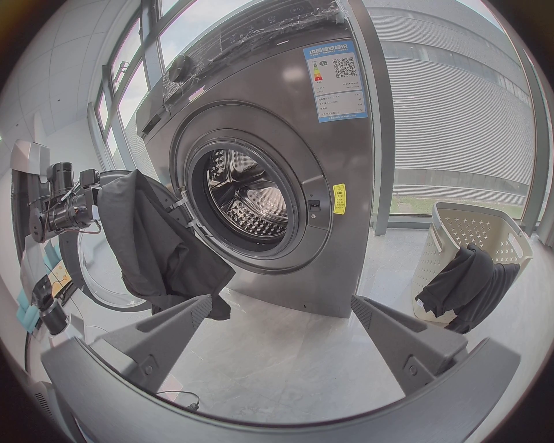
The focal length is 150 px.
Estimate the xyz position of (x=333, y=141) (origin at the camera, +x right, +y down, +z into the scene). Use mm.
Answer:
(78, -111, 189)

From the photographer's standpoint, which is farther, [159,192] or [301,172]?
[159,192]

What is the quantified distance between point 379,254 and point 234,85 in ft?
2.828

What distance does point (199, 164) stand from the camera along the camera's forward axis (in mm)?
337

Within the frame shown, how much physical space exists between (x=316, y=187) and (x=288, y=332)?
0.521 meters

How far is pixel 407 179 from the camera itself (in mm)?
665

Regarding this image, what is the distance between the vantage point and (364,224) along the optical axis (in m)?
0.240

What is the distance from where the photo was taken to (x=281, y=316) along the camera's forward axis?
53.5 centimetres

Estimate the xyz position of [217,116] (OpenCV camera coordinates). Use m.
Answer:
(-0.113, -0.194, 0.233)

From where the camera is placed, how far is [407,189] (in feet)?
2.265

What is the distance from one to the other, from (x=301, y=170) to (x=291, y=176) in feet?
0.074

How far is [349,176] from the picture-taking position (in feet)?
0.682

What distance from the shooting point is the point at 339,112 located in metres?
0.163

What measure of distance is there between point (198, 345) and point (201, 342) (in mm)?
21

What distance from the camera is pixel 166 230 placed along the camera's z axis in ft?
0.751

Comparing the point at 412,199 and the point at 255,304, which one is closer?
the point at 255,304

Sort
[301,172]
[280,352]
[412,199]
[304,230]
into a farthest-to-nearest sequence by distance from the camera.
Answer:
1. [412,199]
2. [280,352]
3. [304,230]
4. [301,172]

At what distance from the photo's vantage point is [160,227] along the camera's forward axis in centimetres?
22.4

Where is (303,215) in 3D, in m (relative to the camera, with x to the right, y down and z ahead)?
(0.050, -0.010, 0.289)

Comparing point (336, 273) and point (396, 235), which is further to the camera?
point (396, 235)

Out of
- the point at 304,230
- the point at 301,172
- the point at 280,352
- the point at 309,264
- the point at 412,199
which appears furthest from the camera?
the point at 412,199

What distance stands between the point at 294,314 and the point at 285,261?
0.305 metres

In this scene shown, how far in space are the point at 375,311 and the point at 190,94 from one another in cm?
40.2
